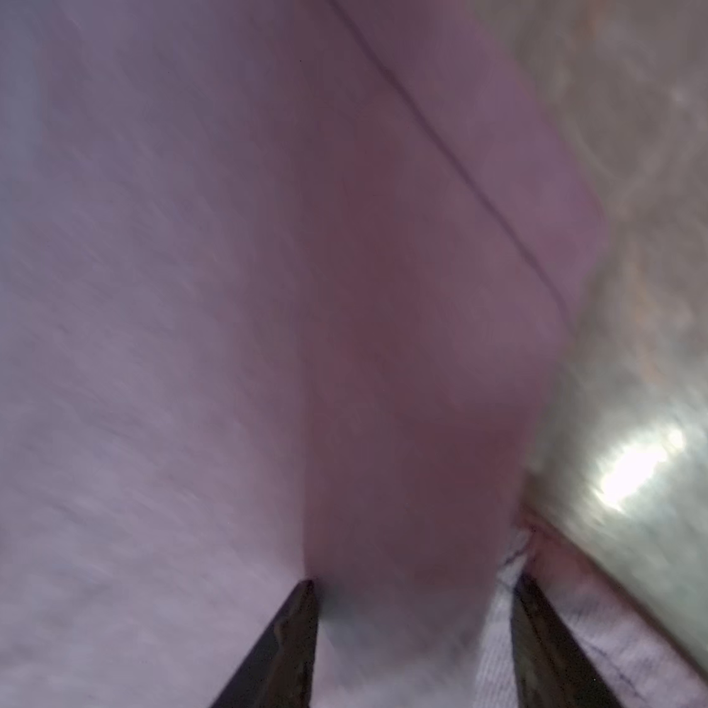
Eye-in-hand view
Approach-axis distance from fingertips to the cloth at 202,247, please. 3.3 centimetres
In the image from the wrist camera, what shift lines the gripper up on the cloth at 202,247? Left by 4.6 centimetres, then up by 6.8 centimetres
